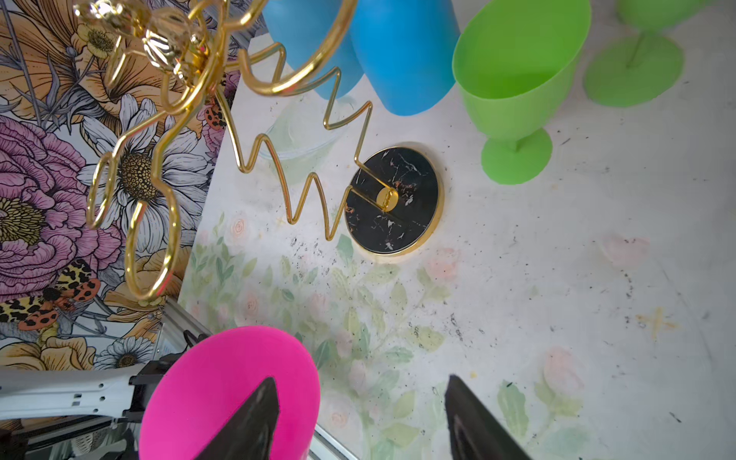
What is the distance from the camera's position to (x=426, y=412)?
1.073 ft

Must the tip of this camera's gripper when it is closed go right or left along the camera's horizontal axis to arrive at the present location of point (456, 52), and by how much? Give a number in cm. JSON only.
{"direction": "right", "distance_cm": 7.7}

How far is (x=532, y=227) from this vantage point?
298 mm

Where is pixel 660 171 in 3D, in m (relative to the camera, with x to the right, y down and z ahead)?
(0.292, -0.066, 0.251)

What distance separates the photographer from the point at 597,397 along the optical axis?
249 millimetres

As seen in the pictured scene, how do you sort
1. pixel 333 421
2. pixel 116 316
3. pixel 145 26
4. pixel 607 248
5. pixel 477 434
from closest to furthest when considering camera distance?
pixel 477 434
pixel 145 26
pixel 607 248
pixel 333 421
pixel 116 316

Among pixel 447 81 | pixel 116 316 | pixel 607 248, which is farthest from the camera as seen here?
pixel 116 316

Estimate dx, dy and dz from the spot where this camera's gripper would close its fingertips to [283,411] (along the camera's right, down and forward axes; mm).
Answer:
(-44, 41, 57)

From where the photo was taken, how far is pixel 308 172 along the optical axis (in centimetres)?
50.6

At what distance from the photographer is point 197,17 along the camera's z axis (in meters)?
0.157

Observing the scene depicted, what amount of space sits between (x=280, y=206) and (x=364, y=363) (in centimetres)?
33.1

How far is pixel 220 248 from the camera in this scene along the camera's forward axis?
0.623 meters

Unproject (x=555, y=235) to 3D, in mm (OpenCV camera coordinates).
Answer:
(217, -8, 286)

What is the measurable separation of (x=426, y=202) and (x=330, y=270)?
0.633 feet

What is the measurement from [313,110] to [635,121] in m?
0.480

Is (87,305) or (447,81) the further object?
(87,305)

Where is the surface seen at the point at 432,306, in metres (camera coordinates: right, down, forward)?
(0.095, 0.078, 0.343)

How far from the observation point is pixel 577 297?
0.268 m

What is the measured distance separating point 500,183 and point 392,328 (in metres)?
0.230

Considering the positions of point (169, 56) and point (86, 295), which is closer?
point (169, 56)

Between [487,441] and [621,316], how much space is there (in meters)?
0.290

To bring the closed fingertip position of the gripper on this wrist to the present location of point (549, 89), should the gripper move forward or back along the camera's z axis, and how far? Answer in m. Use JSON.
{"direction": "forward", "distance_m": 0.079}

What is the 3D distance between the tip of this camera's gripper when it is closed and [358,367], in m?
0.317

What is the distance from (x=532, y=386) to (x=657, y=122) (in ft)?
0.924

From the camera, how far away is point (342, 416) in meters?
0.387

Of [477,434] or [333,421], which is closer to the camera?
[477,434]

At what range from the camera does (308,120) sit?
1.733 feet
